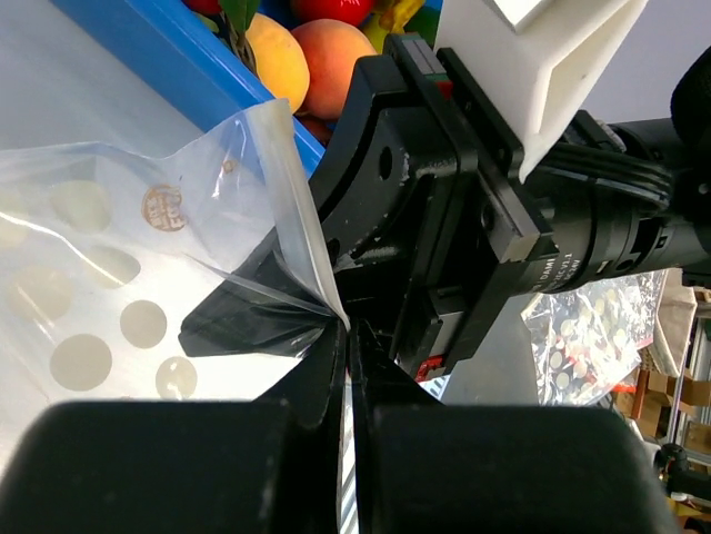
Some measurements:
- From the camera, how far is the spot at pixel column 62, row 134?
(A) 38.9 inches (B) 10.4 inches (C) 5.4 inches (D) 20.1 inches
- (B) 10.4 inches
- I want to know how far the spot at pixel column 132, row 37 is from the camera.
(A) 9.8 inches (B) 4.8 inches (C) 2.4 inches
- (A) 9.8 inches
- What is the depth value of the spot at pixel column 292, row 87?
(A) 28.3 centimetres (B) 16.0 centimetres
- (A) 28.3 centimetres
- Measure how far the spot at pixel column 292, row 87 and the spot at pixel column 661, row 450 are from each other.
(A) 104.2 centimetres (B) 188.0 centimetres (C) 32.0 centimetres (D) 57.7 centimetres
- (A) 104.2 centimetres
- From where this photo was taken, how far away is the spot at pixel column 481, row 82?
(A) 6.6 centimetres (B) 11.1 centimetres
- (B) 11.1 centimetres
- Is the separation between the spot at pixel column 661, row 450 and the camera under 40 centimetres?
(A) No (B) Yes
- (A) No
